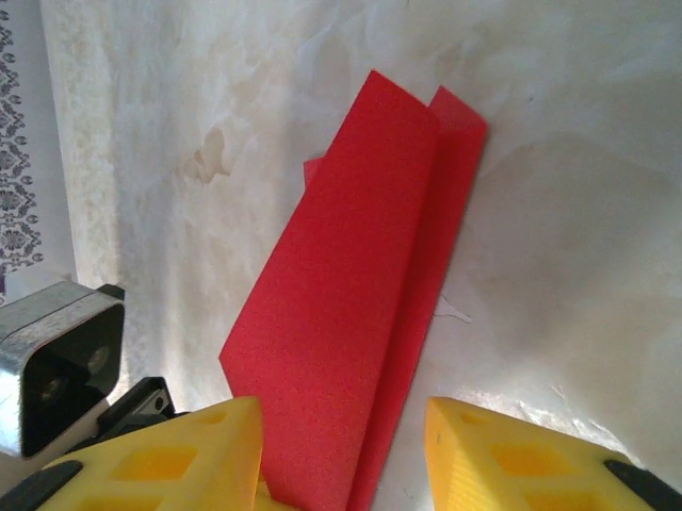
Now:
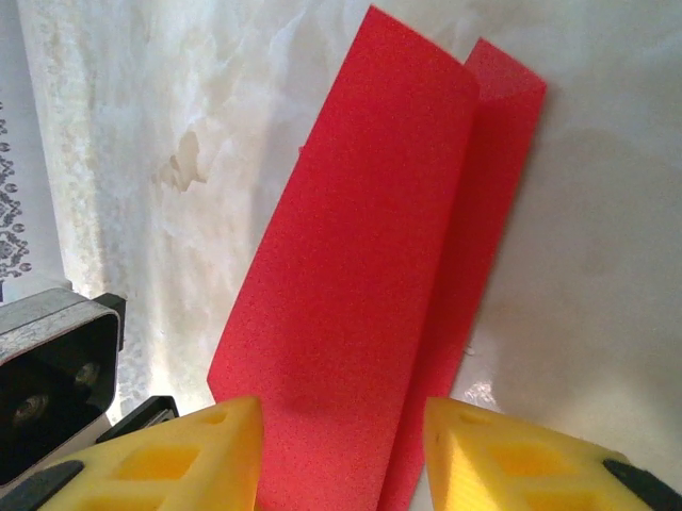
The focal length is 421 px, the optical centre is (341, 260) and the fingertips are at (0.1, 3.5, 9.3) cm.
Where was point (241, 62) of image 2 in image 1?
[269, 67]
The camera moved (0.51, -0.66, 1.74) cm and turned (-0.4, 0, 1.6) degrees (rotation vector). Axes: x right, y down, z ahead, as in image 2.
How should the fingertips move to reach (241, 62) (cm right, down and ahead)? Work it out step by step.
In image 1: (269, 67)
Lens distortion: small
Corrected for the turn = (269, 67) rotated by (0.4, 0, -1.6) degrees = (263, 66)
Disparity in x = 263 - 241 = 22 px
Pixels from centre = 263 - 341 = -78 px
Depth = (focal length * move right - pixels from centre * move ahead) / disparity = (421 * 0.51 - (-78) * 1.74) / 22 = (214.71 - (-135.72)) / 22 = 350.43 / 22 = 15.9 cm
Right of the camera = (x - centre x) * depth / focal length = (241 - 341) * 15.9 / 421 = -3.8 cm
Down from the camera = (y - centre y) * depth / focal length = (62 - 260) * 15.9 / 421 = -7.5 cm
Offset = (right, down, depth) - fingertips = (-3.8, -7.5, 15.9) - (0.1, 3.5, 9.3) = (-3.9, -11.0, 6.6) cm
Between the fingers? no
